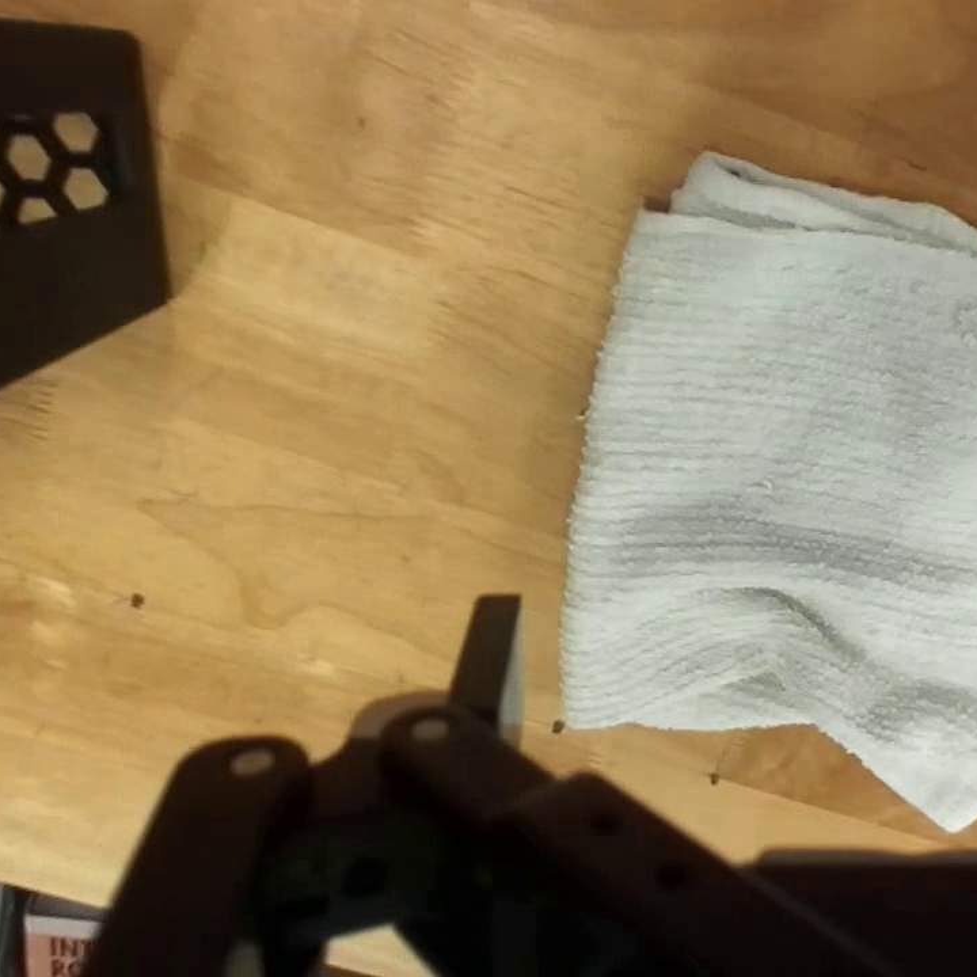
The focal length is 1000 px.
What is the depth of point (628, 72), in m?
0.29
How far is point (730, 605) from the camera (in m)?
0.35
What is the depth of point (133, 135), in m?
0.29
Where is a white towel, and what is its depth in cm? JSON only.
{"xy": [886, 421], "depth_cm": 33.3}
